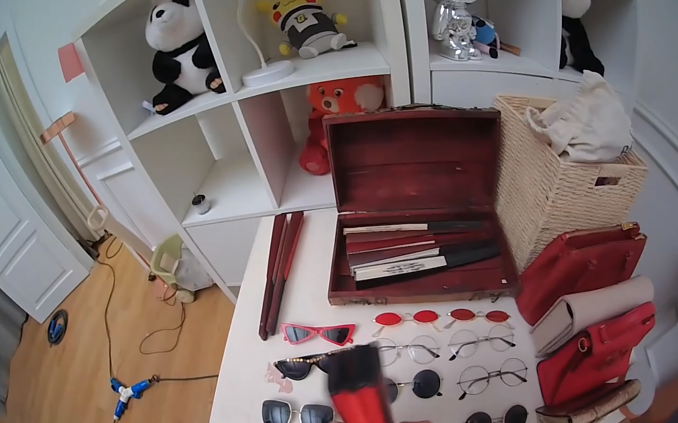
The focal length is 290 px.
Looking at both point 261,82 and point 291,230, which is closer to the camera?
point 261,82

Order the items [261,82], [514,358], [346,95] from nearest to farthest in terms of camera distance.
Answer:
[514,358] < [261,82] < [346,95]

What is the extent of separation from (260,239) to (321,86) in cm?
43.2

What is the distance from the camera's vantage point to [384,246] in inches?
24.26

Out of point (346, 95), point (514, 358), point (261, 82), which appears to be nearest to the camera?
point (514, 358)

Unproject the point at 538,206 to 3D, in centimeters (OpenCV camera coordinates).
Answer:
(37.1, -1.9, 44.7)

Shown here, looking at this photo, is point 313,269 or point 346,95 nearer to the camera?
point 313,269

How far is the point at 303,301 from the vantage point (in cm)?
57.3

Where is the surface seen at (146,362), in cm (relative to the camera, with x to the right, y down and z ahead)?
(-108.1, 82.7, 119.3)

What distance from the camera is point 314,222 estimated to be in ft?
2.450

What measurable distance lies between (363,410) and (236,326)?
0.465m

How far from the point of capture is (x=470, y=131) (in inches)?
26.33

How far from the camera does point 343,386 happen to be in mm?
139

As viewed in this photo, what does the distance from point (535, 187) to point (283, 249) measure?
0.556 m

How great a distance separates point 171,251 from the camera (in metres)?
1.406

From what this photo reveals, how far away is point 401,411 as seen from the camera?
0.389 m

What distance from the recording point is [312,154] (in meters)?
0.812

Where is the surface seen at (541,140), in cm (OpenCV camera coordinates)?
(35.0, -13.0, 40.0)

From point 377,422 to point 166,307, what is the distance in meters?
1.766

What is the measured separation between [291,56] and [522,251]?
761 millimetres

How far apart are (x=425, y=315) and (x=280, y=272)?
317mm

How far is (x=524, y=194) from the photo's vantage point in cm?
49.0
